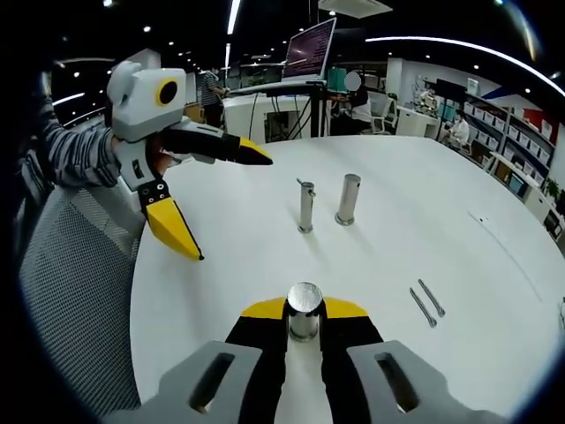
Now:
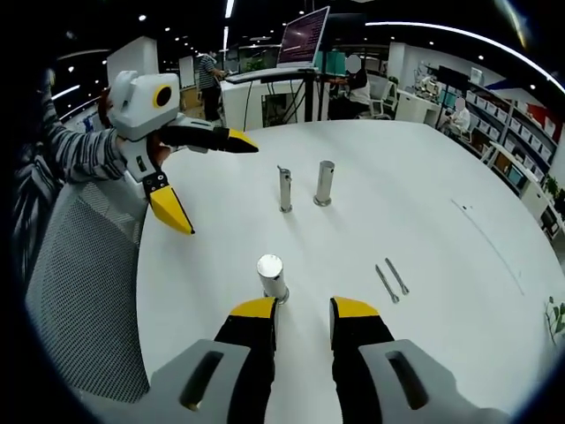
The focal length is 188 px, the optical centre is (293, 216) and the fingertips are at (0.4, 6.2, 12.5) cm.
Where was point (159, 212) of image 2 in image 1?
[157, 229]
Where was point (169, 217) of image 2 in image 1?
[170, 237]
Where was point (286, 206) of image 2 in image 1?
[306, 225]
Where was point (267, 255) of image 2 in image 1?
[299, 285]
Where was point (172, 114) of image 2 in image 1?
[176, 116]
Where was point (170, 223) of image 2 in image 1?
[172, 245]
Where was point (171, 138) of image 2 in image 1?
[174, 145]
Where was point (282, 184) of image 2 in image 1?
[303, 200]
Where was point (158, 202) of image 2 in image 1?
[156, 217]
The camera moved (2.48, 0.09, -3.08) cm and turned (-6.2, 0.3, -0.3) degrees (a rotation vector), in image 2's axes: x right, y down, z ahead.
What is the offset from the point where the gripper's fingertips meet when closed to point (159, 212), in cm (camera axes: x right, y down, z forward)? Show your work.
In image 1: (157, 229)
Lens distortion: too large to triangulate
Estimated depth ≈ 15.0 cm
Right of the camera ≈ -13.2 cm
Down from the camera ≈ -0.4 cm
Offset = (right, down, depth) − fingertips = (-13.2, -0.4, 15.0) − (0.4, 6.2, 12.5) = (-13.6, -6.6, 2.5) cm
If I closed now, would that point be between the fingertips? no
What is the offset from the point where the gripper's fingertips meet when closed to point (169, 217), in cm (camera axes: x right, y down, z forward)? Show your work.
In image 1: (170, 237)
Lens distortion: too large to triangulate
Estimated depth ≈ 15.0 cm
Right of the camera ≈ -11.9 cm
Down from the camera ≈ 0.2 cm
Offset = (right, down, depth) − fingertips = (-11.9, 0.2, 15.0) − (0.4, 6.2, 12.5) = (-12.3, -6.0, 2.5) cm
If I closed now, would that point be between the fingertips? no
